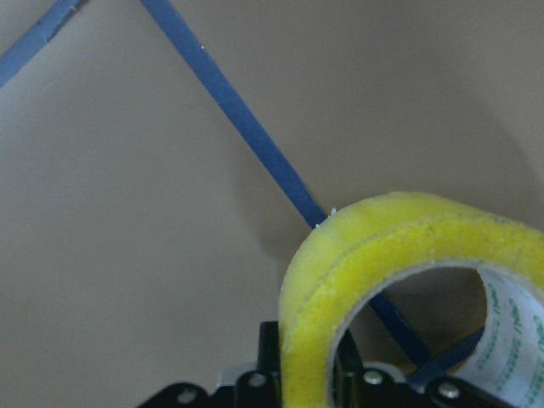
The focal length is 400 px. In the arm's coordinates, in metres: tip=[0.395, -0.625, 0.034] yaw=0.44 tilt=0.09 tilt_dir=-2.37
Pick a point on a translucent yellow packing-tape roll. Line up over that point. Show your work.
Translucent yellow packing-tape roll: at (384, 238)
Spot straight below the gripper: (302, 346)
Gap right in the picture ≈ 0.027 m
Gap up in the picture ≈ 0.050 m
Picture right, in the arm's axes = (cos(yaw), sin(yaw)) = (cos(0.44), sin(0.44)) = (0.905, 0.426)
Picture up, in the arm's axes = (-sin(yaw), cos(yaw)) = (-0.426, 0.905)
Move = gap right · picture right + gap up · picture up = 0.027 · (0.905, 0.426) + 0.050 · (-0.426, 0.905) = (0.003, 0.057) m
Target = tip + move = (0.395, -0.625) + (0.003, 0.057) = (0.398, -0.568) m
Distance to move = √(0.003² + 0.057²) = 0.057 m
Already lined up (within 0.02 m)? 0.057 ≥ 0.02, so no
